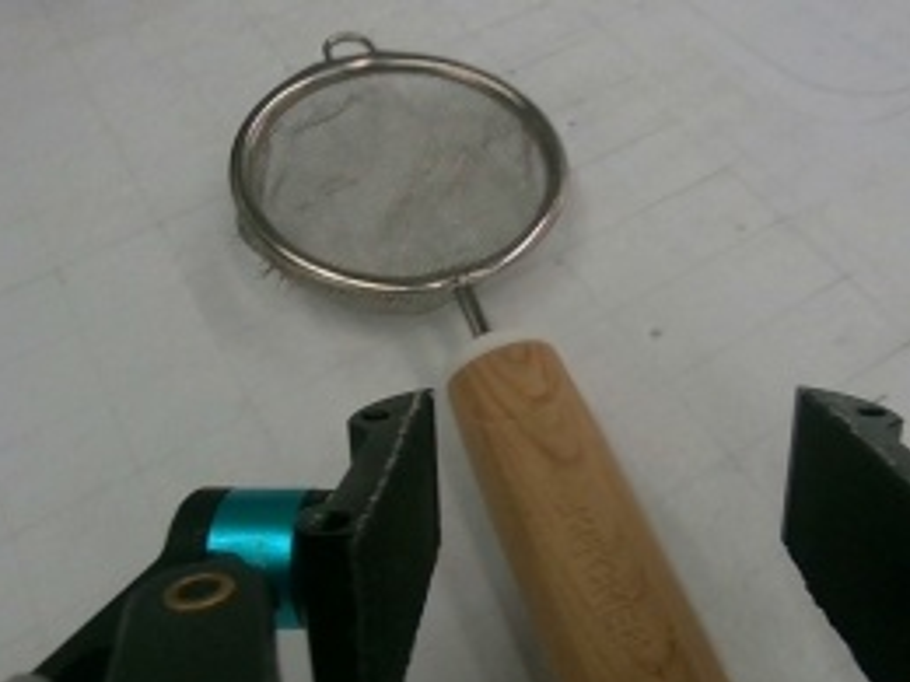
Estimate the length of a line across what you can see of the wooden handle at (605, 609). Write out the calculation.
Real span ~ 2.1 cm
Opposite edges: (544, 639), (674, 578)
Apparent span = sqrt((674 - 544)**2 + (639 - 578)**2) = 144 px
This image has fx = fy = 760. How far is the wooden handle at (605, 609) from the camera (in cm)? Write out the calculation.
Distance = focal length * real span / apparent span = 760 * 2.1 / 144 = 11.1 cm
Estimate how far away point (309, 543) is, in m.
0.069
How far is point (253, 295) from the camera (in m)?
0.164
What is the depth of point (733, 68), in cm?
19.5
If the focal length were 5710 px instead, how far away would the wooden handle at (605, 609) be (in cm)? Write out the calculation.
Distance = focal length * real span / apparent span = 5710 * 2.1 / 144 = 83.3 cm
